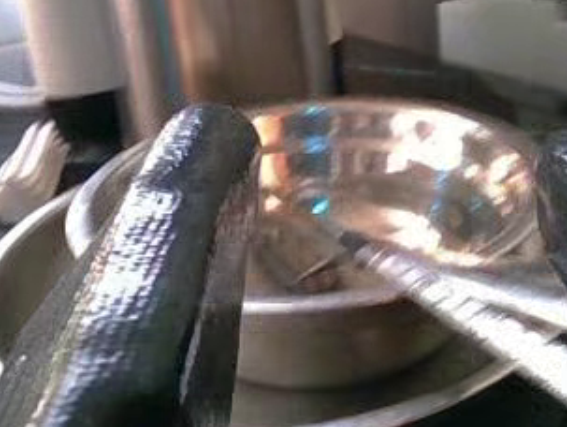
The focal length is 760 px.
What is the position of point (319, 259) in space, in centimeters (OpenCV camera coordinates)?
(1.2, 1.5, 25.8)

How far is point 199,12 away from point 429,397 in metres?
0.236

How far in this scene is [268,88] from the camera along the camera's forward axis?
383mm

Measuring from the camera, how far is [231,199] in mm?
78

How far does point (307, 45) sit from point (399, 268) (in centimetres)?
20.5

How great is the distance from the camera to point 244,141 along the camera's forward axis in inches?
3.48

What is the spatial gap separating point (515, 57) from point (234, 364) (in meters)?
0.525

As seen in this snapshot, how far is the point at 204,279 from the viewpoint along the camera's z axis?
6.6 cm

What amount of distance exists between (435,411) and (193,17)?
9.41 inches

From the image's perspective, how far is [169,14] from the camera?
0.356 m

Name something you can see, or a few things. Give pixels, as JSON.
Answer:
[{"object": "flat utensil handle", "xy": [479, 313]}]

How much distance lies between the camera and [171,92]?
1.216ft

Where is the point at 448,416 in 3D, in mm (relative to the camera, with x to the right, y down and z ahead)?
(40, 49, 188)

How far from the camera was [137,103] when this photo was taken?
380 millimetres

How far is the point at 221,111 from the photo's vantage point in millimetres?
92
